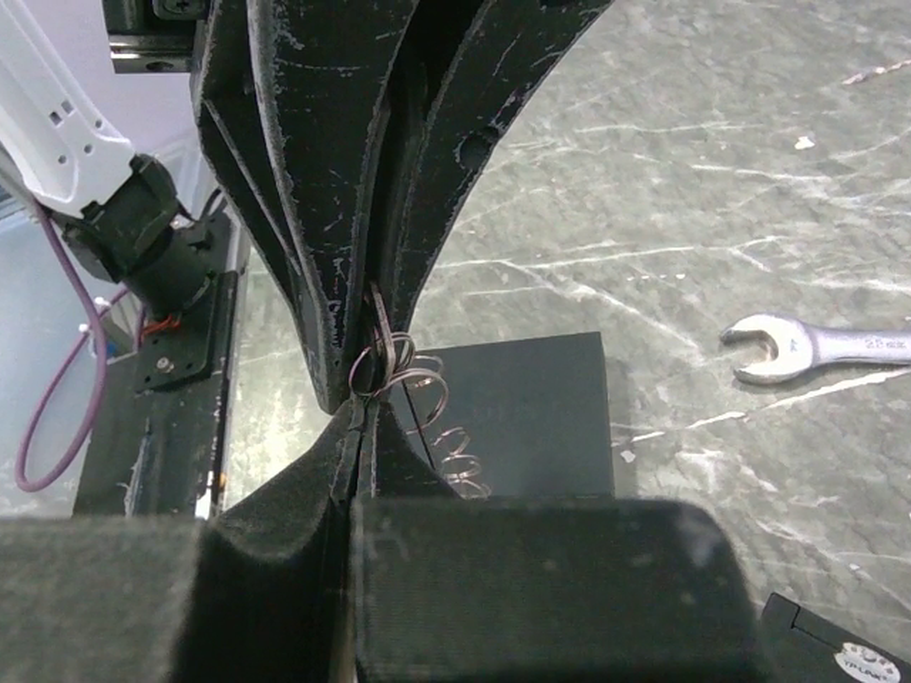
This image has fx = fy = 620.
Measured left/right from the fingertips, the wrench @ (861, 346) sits 248 millimeters right.
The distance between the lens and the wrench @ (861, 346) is 317 millimeters.
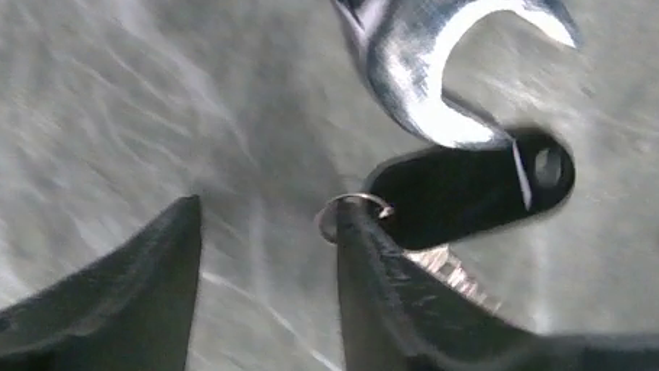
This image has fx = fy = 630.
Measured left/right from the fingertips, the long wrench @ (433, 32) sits 35 millimeters right.
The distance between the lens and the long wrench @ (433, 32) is 131 millimeters.
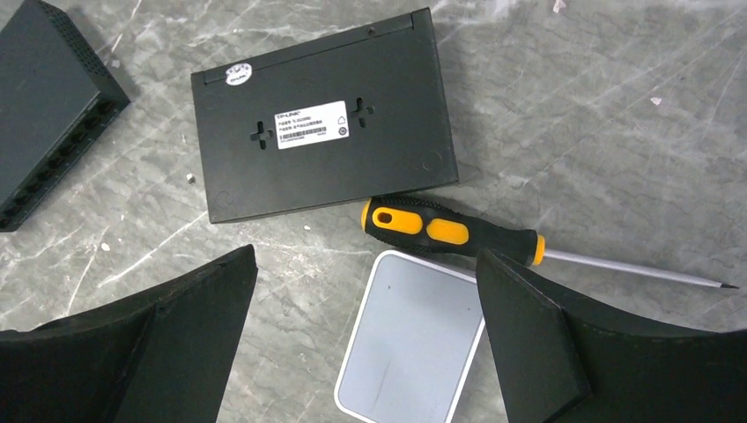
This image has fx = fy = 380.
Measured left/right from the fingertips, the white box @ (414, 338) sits 25 millimeters right.
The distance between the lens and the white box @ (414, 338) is 219 millimeters.
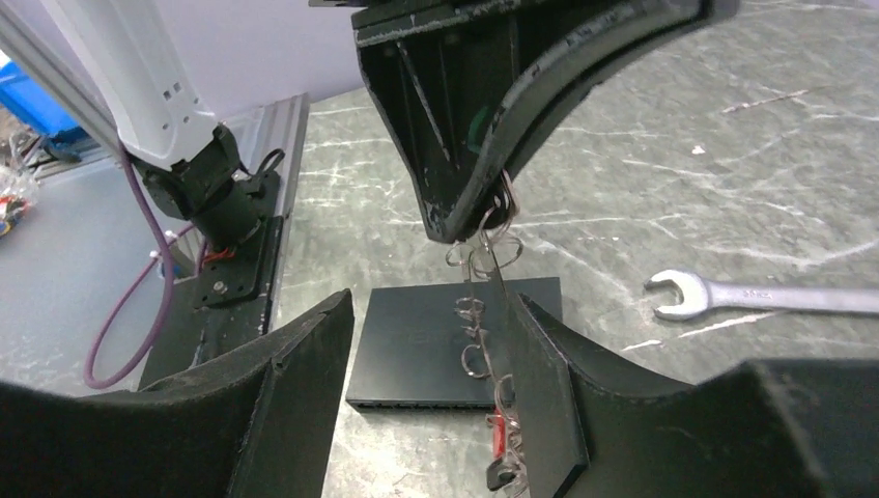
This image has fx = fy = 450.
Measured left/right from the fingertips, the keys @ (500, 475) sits 40 millimeters right.
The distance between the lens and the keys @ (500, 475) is 291 millimeters.
